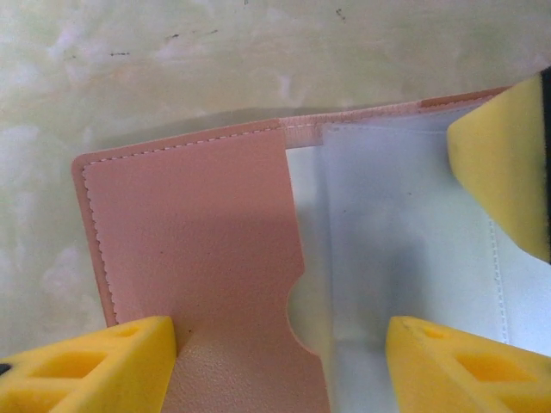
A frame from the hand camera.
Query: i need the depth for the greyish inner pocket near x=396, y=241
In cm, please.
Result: Approximately 10.0 centimeters.
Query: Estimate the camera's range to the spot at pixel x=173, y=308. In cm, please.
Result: Approximately 9.4 centimeters.
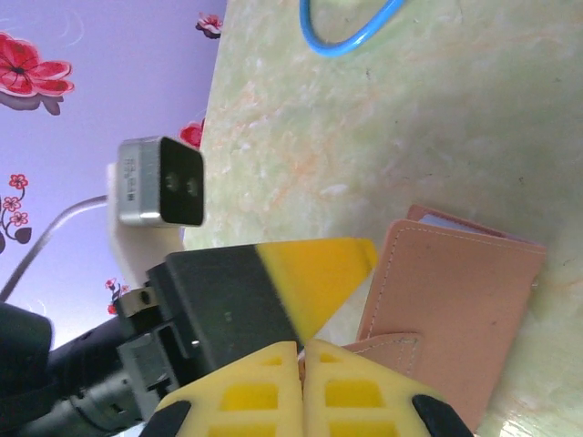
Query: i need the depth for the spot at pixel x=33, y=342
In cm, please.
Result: Approximately 15.6 centimeters.
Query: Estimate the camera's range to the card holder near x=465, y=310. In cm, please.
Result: Approximately 13.9 centimeters.
